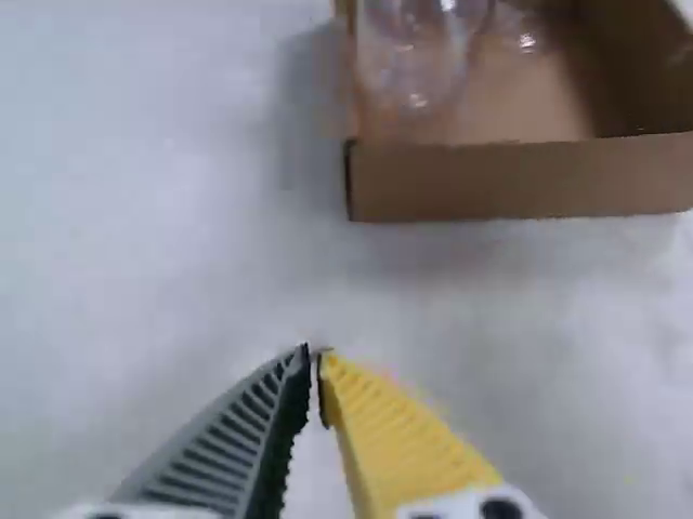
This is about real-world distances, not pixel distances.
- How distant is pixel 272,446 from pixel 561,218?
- 19 centimetres
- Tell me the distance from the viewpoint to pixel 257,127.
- 26 centimetres
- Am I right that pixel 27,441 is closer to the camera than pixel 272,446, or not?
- no
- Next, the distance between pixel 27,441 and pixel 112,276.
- 7 centimetres
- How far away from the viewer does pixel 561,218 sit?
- 23 centimetres
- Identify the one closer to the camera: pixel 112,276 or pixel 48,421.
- pixel 48,421
